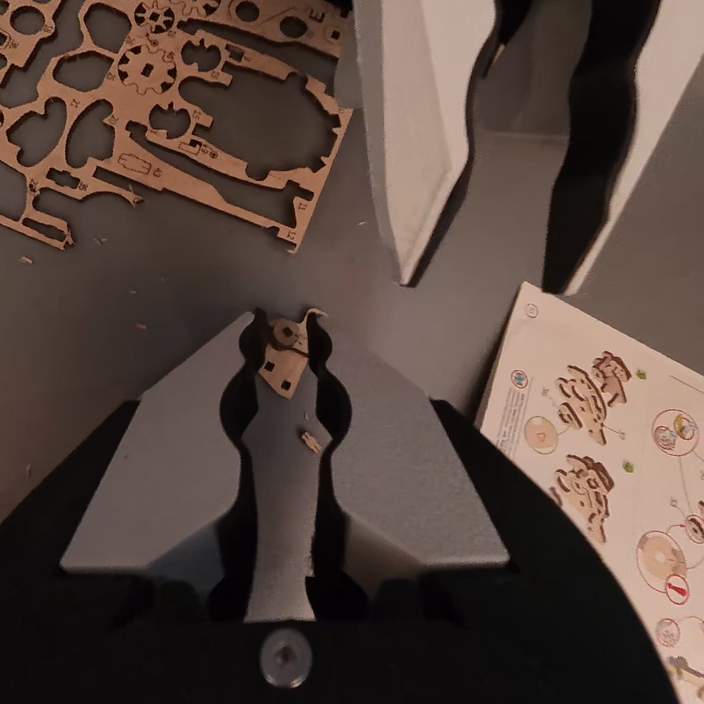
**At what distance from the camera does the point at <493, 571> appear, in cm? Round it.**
7

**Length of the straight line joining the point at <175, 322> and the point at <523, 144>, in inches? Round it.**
7

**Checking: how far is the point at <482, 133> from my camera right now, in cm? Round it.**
21

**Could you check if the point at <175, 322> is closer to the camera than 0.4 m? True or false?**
true

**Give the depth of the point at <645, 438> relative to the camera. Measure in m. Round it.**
0.21

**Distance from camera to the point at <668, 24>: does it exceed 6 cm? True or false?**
true

